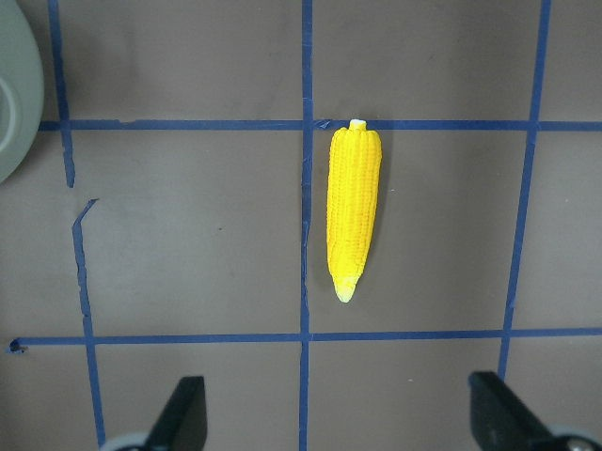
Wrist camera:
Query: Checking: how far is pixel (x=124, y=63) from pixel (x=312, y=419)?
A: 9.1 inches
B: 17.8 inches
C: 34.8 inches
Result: B
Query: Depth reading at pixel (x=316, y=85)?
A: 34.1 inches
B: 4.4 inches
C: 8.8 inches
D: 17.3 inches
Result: D
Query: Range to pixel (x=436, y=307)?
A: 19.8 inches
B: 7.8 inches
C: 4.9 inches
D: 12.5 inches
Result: A
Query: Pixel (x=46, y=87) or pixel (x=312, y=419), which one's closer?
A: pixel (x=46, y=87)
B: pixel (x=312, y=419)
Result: A
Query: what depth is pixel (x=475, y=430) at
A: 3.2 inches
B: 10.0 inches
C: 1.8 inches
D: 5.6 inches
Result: D
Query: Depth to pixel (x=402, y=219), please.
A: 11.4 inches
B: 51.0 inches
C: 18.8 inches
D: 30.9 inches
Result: C
